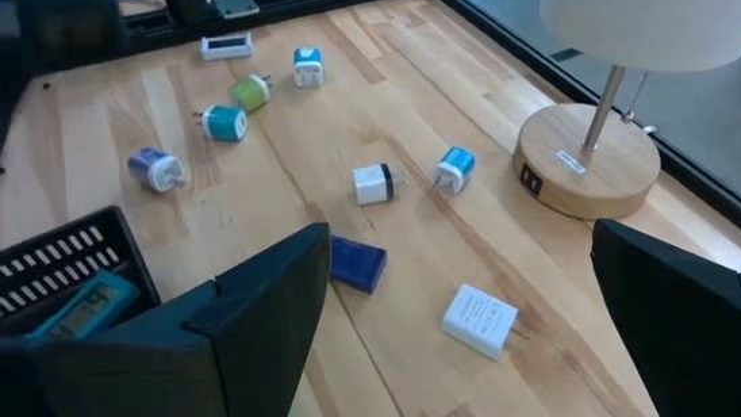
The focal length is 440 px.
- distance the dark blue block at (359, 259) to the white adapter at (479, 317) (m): 0.106
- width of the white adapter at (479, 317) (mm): 46
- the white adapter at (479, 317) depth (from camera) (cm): 32.1
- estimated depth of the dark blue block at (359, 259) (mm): 357
